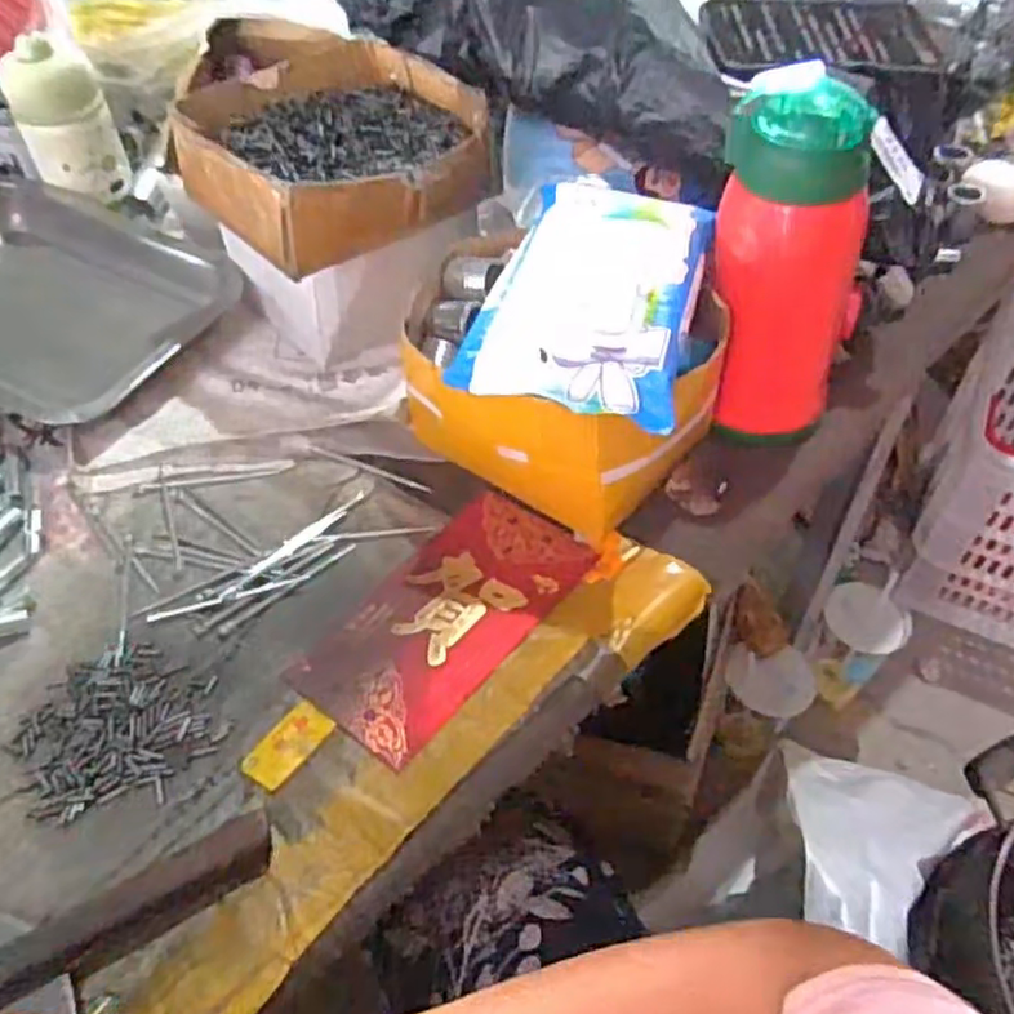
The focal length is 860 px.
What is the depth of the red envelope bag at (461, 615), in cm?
47.2
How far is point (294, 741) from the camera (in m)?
0.419
